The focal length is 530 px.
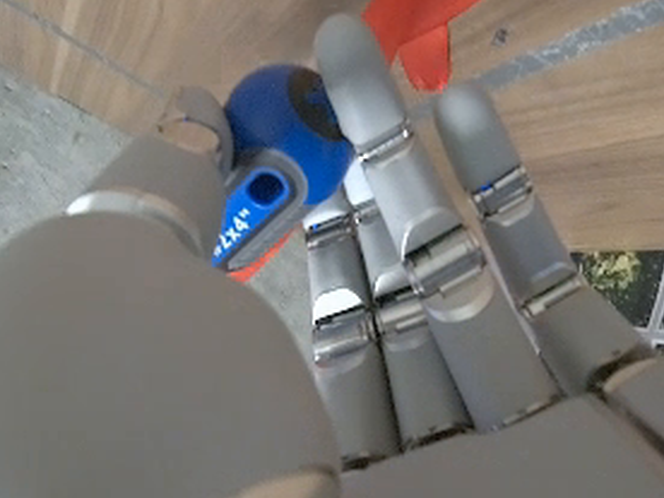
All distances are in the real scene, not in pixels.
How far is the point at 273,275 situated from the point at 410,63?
59.3 cm

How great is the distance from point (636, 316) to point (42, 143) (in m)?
0.770

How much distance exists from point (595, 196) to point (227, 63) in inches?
13.63

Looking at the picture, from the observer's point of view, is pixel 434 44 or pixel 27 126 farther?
pixel 27 126

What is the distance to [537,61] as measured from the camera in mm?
343

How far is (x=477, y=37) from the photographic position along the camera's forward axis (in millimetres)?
345

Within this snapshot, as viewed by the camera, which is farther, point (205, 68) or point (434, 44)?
point (205, 68)

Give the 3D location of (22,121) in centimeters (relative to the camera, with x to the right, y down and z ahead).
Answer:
(-41.6, -15.5, 77.1)

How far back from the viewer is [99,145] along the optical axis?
81.6 cm

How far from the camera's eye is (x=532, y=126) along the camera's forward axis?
405mm

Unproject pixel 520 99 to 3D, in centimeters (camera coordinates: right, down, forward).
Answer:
(13.5, -9.6, 38.2)

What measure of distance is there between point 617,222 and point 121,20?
0.483 meters

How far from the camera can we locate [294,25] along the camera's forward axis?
414 mm

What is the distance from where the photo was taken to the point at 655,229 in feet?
1.521

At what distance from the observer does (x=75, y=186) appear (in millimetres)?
798

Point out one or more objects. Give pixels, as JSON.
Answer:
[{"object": "screwdriver", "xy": [261, 191]}]

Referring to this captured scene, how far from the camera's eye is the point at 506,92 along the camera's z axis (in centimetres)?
38.2
